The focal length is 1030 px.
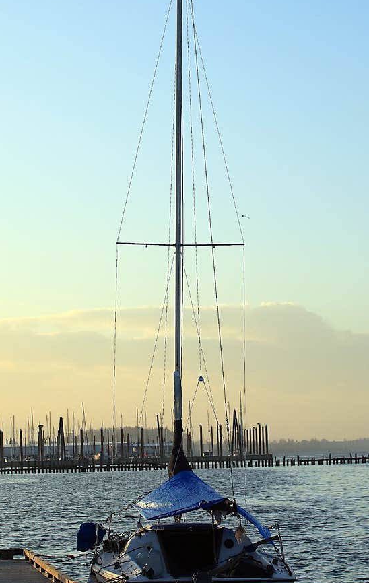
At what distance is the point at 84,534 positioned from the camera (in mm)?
26675

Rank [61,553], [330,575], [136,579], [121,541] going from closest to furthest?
1. [136,579]
2. [121,541]
3. [330,575]
4. [61,553]

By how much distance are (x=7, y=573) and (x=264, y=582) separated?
25.5 feet

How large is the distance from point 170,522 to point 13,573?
13275mm

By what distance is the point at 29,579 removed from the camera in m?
23.5

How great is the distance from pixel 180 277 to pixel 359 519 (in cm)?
3314

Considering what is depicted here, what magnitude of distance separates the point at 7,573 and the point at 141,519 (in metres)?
3.92

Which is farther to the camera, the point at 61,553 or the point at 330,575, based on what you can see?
the point at 61,553

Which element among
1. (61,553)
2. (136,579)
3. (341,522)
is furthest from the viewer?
(341,522)

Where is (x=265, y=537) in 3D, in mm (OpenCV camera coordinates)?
(1673, 5081, 21096)

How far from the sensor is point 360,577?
31.1 m

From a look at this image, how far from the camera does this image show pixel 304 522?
54.0 meters

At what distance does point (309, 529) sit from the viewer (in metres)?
48.9

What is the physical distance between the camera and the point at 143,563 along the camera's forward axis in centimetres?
2103

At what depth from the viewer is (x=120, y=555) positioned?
2323cm

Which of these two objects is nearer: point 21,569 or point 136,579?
point 136,579

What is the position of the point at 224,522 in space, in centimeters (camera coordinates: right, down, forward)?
(198, 1146, 5064)

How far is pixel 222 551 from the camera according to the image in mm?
21176

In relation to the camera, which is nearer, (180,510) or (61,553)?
(180,510)

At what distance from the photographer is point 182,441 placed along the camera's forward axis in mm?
25018

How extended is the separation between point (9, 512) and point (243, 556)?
155 feet

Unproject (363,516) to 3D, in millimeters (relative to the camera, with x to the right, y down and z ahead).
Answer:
(10192, 12809, 58074)

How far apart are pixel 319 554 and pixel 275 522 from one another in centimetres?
1806
